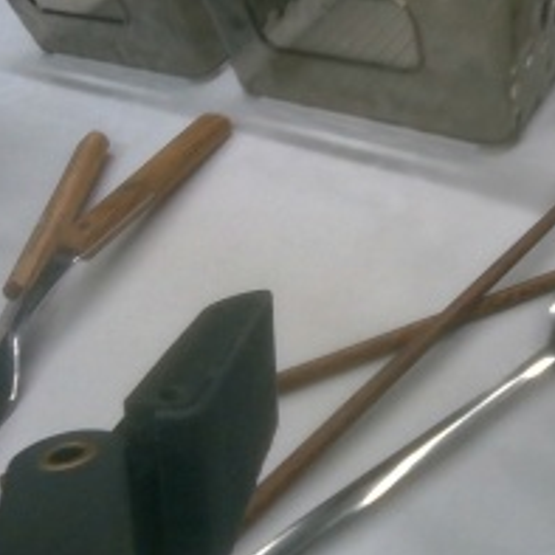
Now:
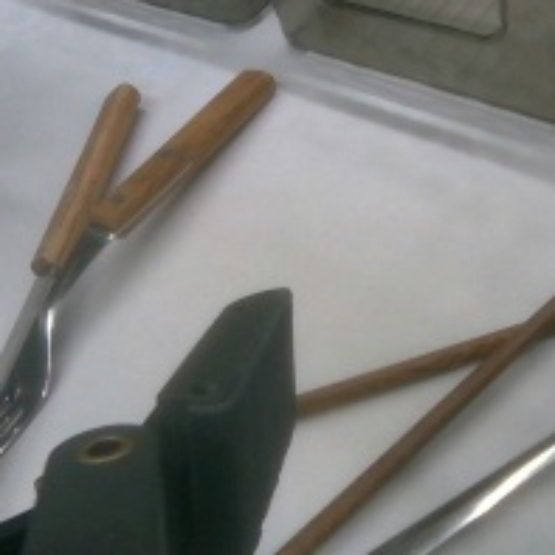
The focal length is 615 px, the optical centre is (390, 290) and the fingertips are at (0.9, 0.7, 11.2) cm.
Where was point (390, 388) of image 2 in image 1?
[327, 375]
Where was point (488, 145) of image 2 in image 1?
[420, 165]
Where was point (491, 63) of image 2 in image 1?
[419, 95]
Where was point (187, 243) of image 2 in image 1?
[148, 264]
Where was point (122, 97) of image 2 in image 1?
[92, 143]
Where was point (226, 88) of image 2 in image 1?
[186, 129]
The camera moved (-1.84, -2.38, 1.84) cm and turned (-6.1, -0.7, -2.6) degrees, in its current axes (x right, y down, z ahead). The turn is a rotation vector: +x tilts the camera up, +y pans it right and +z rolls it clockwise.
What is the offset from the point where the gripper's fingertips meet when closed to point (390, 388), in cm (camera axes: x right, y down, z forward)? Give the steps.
Match in image 1: (327, 375)
Lens distortion: small
Without the rotation = (327, 375) rotated by (6.1, 0.7, 2.6) degrees = (333, 306)
Parallax in y = 306 - 388 = -82 px
Pixels from centre = 306 - 290 = 16 px
Depth = (focal length × move down - pixels from centre × move ahead) / parallax = (615 × (-2.38) - 16 × 1.84) / (-82) = (-1463.7 - 29.44) / (-82) = -1493.14 / (-82) = 18.2 cm
Right of the camera = (x - centre x) × depth / focal length = (390 - 390) × 18.2 / 615 = 0.0 cm
Down from the camera = (y - centre y) × depth / focal length = (388 - 290) × 18.2 / 615 = 2.9 cm
From the fingertips = (right, down, depth) - fingertips = (0.0, 2.9, 18.2) - (0.9, 0.7, 11.2) = (-0.9, 2.2, 7.0) cm
Is that point where the fingertips would close? no
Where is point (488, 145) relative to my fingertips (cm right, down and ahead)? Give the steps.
Match in image 1: (420, 165)
Lens distortion: small
Without the rotation = (420, 165) rotated by (6.1, 0.7, 2.6) degrees = (436, 97)
Parallax in x = 436 - 488 = -52 px
Pixels from centre = 436 - 390 = 46 px
Depth = (focal length × move right - pixels from centre × move ahead) / parallax = (615 × (-1.84) - 46 × 1.84) / (-52) = (-1131.6 - 84.64) / (-52) = -1216.24 / (-52) = 23.4 cm
Right of the camera = (x - centre x) × depth / focal length = (488 - 390) × 23.4 / 615 = 3.7 cm
Down from the camera = (y - centre y) × depth / focal length = (145 - 290) × 23.4 / 615 = -5.5 cm
From the fingertips = (right, down, depth) - fingertips = (3.7, -5.5, 23.4) - (0.9, 0.7, 11.2) = (2.8, -6.2, 12.2) cm
Is that point where the fingertips would close? no
